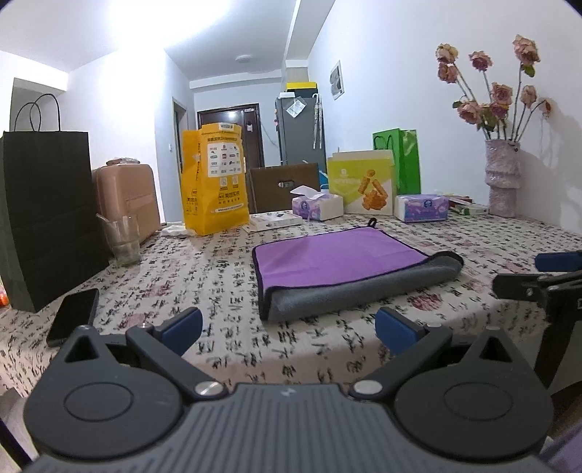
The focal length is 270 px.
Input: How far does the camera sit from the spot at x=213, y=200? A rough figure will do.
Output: 0.73 m
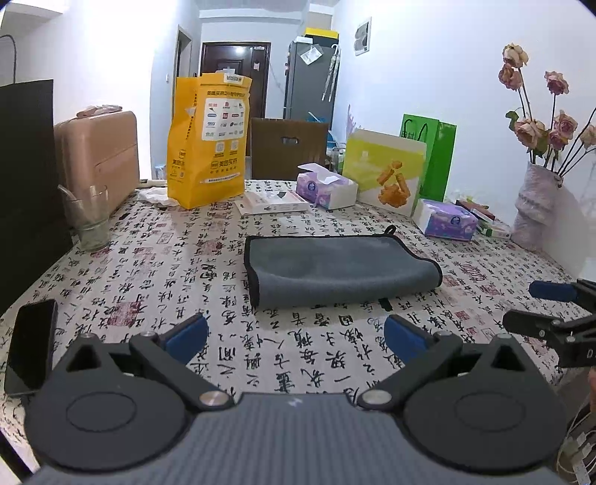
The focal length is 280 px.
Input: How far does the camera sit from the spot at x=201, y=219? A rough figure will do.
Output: 0.56 m
